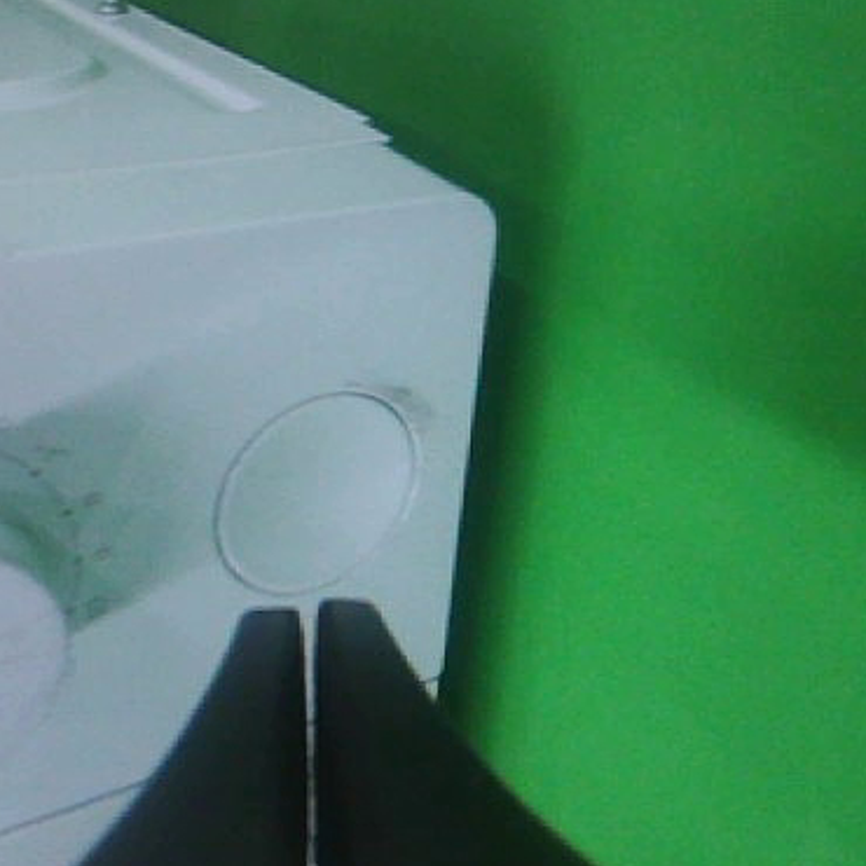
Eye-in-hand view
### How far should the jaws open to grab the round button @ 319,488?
~3.6 centimeters.

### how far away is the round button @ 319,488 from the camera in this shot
~18.0 centimeters.

